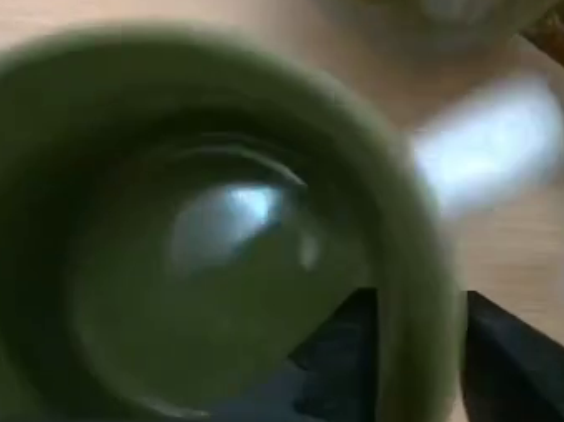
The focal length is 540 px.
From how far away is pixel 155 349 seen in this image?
14.6cm

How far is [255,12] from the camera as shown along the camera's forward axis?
20.7cm

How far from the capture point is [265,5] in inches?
8.13

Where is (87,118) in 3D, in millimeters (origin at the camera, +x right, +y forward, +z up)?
(-37, 111, 18)

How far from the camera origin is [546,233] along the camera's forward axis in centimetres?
18.3

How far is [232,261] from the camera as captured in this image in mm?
150

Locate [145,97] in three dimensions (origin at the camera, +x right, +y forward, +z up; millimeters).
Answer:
(-26, 111, 22)

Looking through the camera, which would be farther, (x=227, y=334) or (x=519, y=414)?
(x=227, y=334)

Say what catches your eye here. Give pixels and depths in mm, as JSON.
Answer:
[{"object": "mug", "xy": [147, 269], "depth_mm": 148}]

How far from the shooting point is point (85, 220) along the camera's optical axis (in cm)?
14.1

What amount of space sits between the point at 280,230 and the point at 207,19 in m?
0.10

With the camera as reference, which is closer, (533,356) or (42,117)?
(533,356)

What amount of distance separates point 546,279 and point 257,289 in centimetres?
10.7

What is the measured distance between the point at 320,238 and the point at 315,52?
0.09m

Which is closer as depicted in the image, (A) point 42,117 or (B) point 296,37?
(A) point 42,117

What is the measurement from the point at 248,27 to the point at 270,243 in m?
0.10

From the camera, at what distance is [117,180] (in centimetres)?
14.0

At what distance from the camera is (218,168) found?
147 mm
